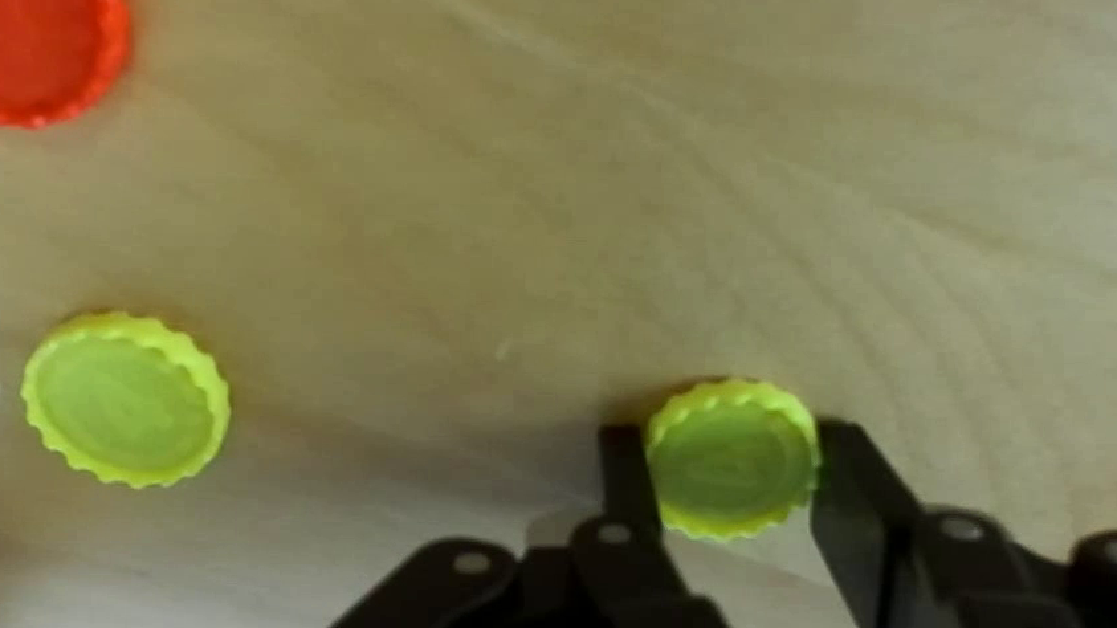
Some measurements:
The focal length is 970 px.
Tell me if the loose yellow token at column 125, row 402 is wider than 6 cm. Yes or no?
No

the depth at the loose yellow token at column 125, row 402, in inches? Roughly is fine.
6

